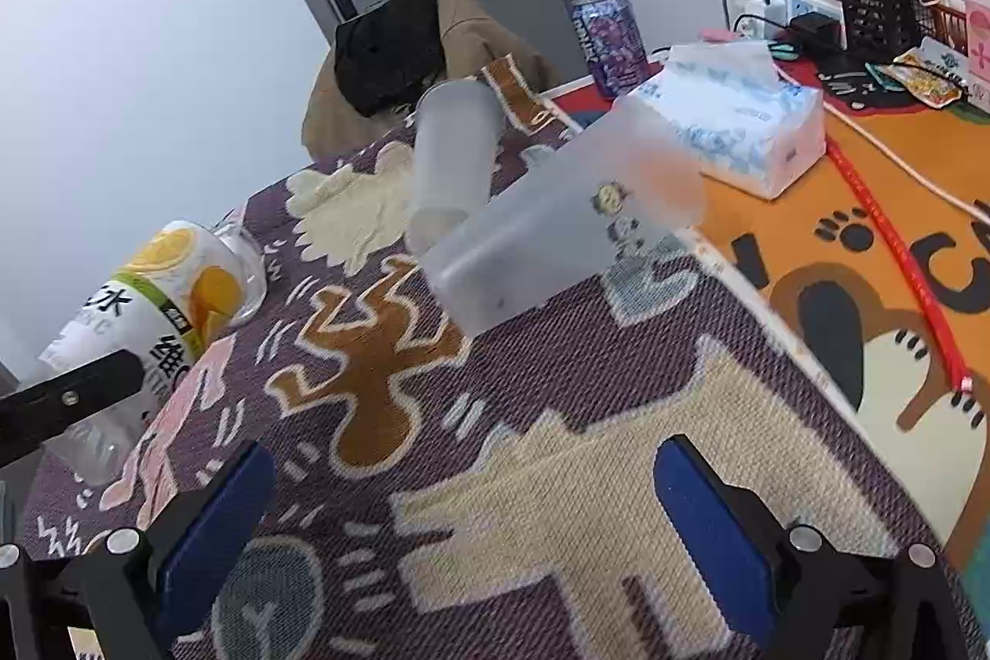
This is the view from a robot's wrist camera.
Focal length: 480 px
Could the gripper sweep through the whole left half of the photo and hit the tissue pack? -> no
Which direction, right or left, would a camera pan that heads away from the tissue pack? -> left
